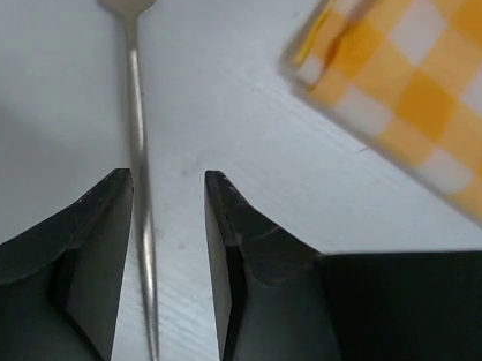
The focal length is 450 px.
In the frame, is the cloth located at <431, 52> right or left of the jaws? right
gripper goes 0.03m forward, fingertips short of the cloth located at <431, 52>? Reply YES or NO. YES
